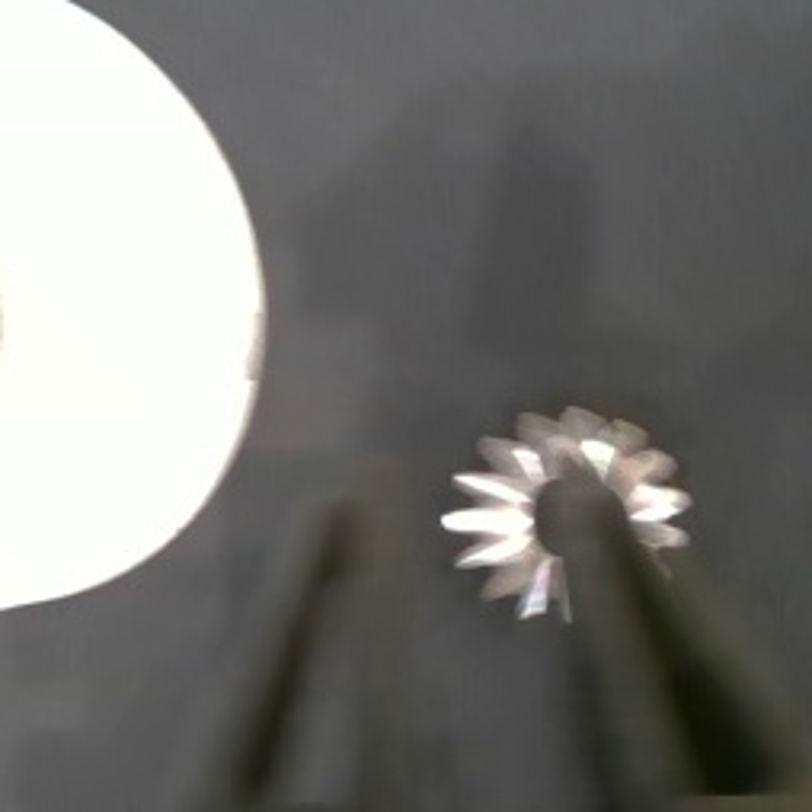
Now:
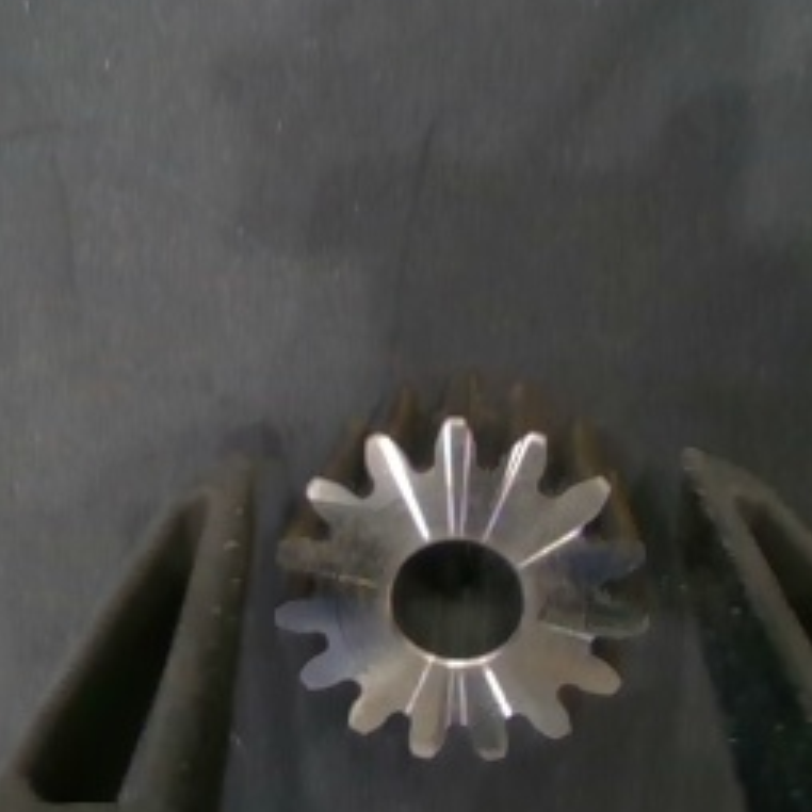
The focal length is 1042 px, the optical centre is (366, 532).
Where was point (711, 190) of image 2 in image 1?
[724, 302]
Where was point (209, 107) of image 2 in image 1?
[443, 226]
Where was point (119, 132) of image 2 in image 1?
[388, 235]
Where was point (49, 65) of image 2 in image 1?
[353, 193]
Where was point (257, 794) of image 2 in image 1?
[402, 658]
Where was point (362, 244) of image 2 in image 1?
[522, 313]
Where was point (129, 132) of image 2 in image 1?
[393, 236]
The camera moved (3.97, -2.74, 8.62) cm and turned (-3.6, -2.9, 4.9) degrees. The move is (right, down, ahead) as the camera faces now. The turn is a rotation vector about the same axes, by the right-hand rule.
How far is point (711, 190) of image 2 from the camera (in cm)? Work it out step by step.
Same point in image 1: (724, 302)
Lens distortion: small
Without the rotation = (724, 302) rotated by (3.6, 2.9, -4.9) degrees = (766, 194)
Shift in x = 766 − 711 = 55 px
Pixels from centre = 766 − 366 = 400 px
Depth = (focal length × move right − pixels from centre × move ahead) ÷ shift = (1042 × 3.97 − 400 × 8.62) ÷ 55 = (4136.74 − 3448) ÷ 55 = 688.74 ÷ 55 = 12.5 cm
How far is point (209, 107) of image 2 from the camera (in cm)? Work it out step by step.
Same point in image 1: (443, 226)
Lens distortion: small
Without the rotation = (443, 226) rotated by (3.6, 2.9, -4.9) degrees = (468, 144)
Shift in x = 468 − 209 = 259 px
Pixels from centre = 468 − 366 = 102 px
Depth = (focal length × move right − pixels from centre × move ahead) ÷ shift = (1042 × 3.97 − 102 × 8.62) ÷ 259 = (4136.74 − 879.24) ÷ 259 = 3257.5 ÷ 259 = 12.6 cm
